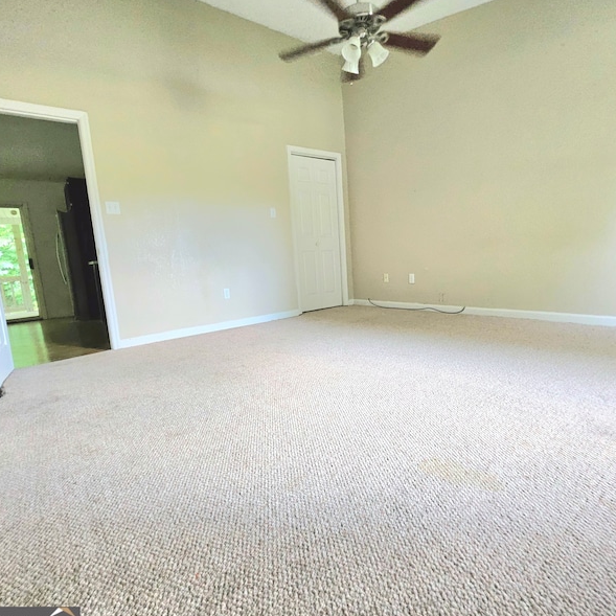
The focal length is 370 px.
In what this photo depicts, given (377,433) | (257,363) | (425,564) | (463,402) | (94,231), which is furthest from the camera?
(94,231)

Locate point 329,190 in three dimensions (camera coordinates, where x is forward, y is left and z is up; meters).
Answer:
(5.09, -0.31, 1.64)

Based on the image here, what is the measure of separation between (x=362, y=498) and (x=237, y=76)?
14.3 feet

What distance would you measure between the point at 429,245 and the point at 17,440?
4227 millimetres

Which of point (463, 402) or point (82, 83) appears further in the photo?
point (82, 83)

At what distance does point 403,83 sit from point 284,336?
134 inches

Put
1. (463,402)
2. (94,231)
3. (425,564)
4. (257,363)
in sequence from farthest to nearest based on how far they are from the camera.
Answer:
(94,231)
(257,363)
(463,402)
(425,564)

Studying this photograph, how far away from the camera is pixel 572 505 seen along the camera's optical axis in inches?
42.6

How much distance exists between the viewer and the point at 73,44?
3.07 m

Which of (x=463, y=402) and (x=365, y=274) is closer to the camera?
(x=463, y=402)

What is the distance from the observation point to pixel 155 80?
350cm

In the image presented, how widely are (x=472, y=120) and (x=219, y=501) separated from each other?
172 inches

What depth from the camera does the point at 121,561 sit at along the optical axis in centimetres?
98

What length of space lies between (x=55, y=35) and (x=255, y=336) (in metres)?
3.00

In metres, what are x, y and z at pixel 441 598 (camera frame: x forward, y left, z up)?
(0.81, -0.30, -0.65)

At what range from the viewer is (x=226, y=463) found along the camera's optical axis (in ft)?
4.63

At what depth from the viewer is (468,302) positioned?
4.29 m

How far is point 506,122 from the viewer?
3735mm

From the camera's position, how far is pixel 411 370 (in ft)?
7.82

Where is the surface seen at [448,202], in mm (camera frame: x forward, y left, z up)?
(4268, -1655, 1247)

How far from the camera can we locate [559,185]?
11.5 feet

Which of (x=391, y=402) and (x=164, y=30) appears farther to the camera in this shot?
(x=164, y=30)

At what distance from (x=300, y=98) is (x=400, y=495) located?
185 inches
